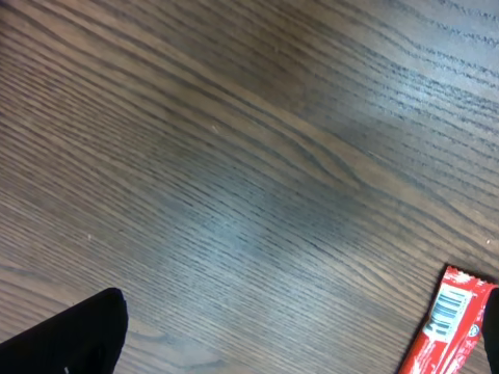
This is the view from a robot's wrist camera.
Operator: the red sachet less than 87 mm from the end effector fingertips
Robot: no
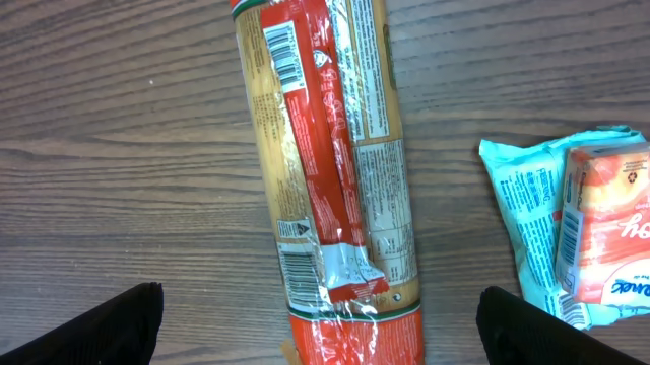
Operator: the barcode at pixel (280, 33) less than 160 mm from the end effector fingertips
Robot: yes
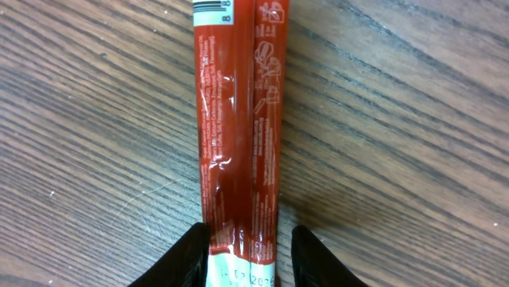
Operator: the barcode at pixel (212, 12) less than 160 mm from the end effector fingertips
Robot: yes
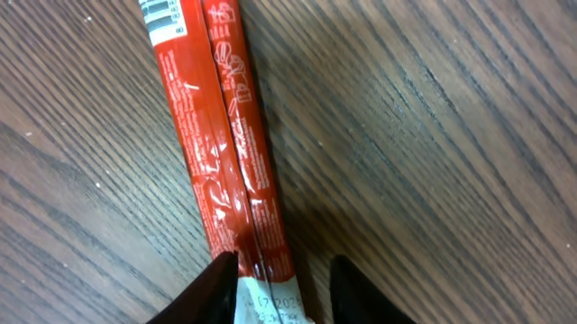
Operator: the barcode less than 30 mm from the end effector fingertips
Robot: no
